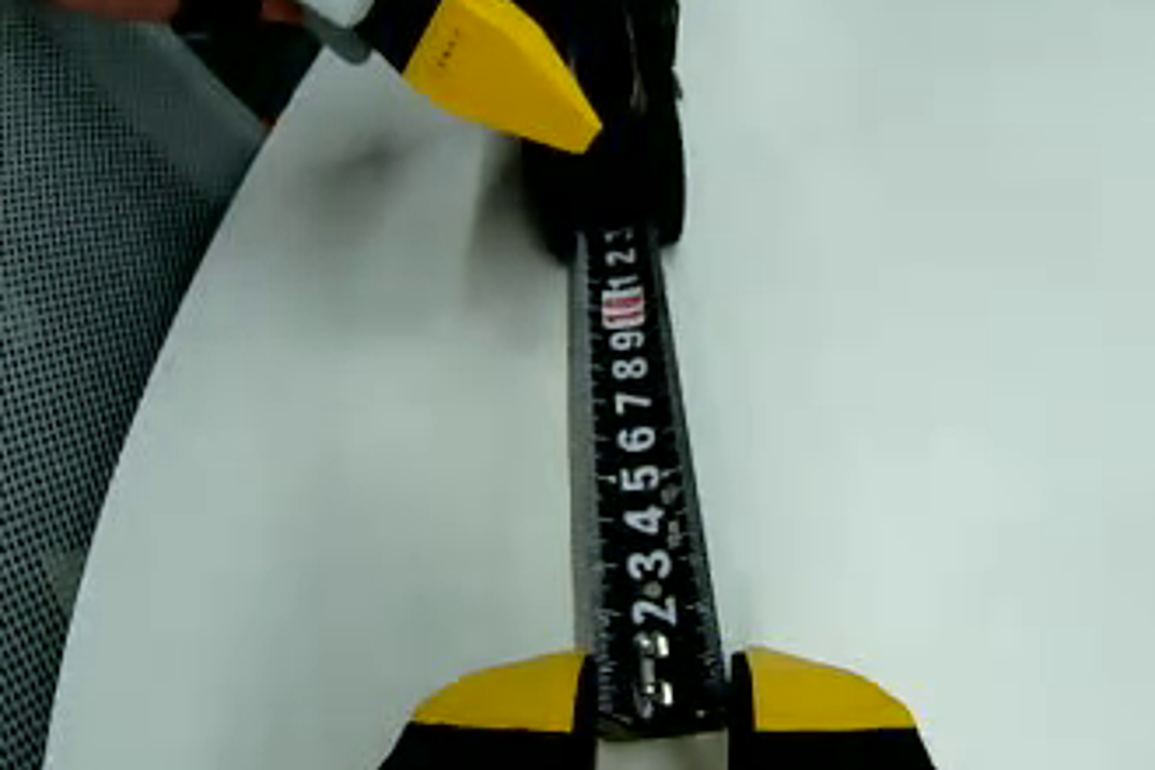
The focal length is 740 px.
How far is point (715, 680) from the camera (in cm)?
11.2
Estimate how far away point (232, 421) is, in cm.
19.5
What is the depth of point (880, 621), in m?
0.137
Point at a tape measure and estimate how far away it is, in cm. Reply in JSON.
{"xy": [642, 551], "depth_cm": 13.9}
